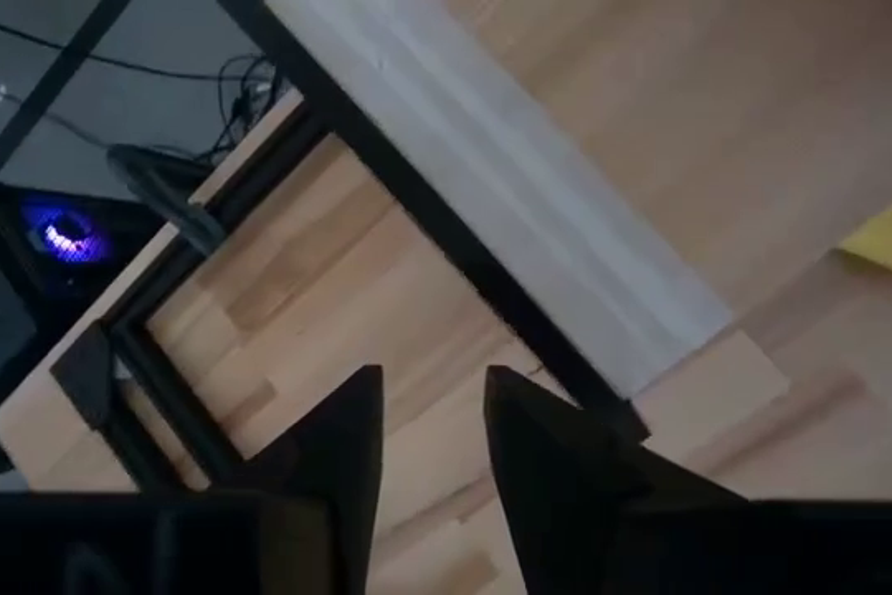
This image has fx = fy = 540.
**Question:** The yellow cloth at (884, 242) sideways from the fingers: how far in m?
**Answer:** right: 0.222 meters

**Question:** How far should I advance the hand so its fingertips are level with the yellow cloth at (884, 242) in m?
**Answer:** approximately 0.151 meters

